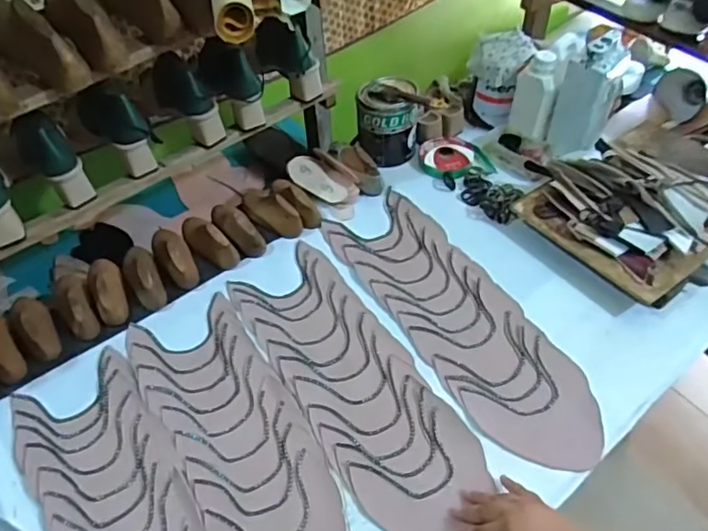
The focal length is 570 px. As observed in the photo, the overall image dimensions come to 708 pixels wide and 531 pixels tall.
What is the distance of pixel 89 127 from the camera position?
95.2cm

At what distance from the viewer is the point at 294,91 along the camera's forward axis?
40.82 inches

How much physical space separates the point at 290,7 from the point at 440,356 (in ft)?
1.71

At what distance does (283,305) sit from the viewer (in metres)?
0.87

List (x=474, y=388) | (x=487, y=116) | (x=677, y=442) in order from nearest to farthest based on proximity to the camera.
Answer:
(x=474, y=388)
(x=487, y=116)
(x=677, y=442)

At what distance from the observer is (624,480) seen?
1.44 meters

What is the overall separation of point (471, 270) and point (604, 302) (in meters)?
0.20

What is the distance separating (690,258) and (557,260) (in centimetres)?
18.1

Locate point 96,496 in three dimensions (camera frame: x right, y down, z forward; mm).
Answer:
(-324, 290, 691)

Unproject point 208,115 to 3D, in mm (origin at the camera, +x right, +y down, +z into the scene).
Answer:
(-239, -245, 934)

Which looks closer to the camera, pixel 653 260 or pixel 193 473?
pixel 193 473

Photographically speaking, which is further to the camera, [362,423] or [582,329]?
[582,329]

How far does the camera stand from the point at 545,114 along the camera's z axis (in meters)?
1.03

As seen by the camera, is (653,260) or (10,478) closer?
(10,478)

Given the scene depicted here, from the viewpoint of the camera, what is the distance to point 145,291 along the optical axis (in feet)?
2.80

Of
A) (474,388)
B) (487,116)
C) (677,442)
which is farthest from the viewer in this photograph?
(677,442)

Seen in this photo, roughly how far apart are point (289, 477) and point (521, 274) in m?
0.47

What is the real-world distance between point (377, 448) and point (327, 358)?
0.15 m

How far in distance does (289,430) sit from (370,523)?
0.515 feet

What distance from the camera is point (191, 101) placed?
92.6cm

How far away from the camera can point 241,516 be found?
0.67 m

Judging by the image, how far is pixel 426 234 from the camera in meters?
0.95

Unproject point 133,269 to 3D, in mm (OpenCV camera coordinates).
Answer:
(-343, 7, 874)
